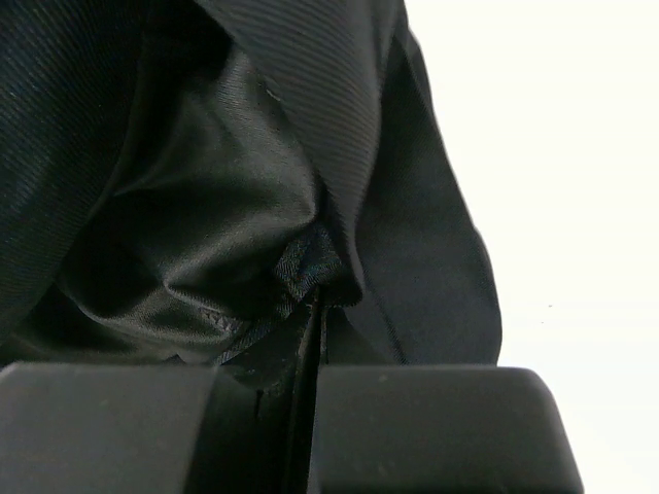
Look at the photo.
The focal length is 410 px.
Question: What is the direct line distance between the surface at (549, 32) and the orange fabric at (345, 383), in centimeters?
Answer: not in view

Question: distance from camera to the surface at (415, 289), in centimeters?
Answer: 18.5 centimetres

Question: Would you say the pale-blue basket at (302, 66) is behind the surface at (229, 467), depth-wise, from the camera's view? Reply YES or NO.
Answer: not in the image

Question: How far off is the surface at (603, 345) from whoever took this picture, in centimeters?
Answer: 20.4 centimetres

